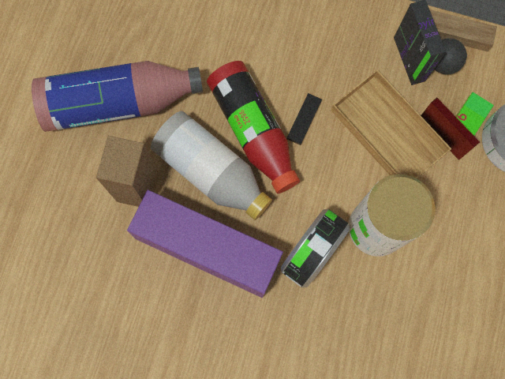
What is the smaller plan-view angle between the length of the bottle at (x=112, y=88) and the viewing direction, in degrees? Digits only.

75

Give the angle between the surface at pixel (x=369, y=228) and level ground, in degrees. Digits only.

90

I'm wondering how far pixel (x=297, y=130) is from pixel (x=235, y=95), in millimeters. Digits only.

89

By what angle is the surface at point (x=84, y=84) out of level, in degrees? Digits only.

5

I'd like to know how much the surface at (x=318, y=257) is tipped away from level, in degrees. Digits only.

19

